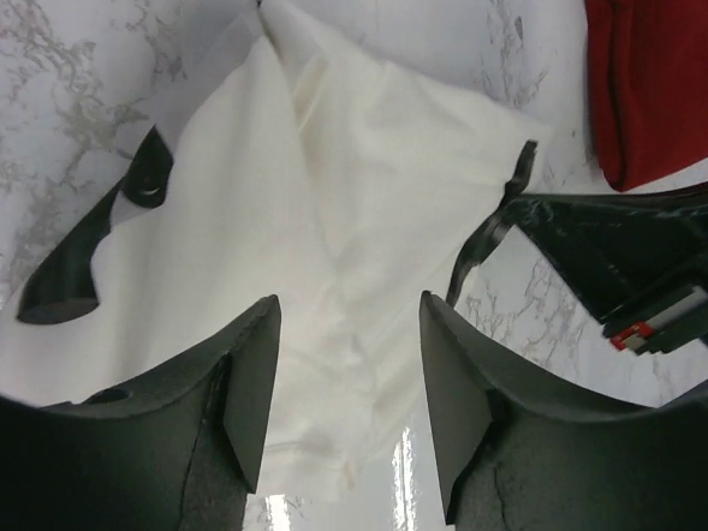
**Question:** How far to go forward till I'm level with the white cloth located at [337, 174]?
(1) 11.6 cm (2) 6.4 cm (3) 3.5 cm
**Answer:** 1

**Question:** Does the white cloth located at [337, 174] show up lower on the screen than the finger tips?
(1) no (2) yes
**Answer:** 1

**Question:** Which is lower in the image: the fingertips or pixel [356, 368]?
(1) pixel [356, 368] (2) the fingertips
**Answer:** 1

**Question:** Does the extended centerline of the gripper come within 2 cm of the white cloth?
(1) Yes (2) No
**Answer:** 2

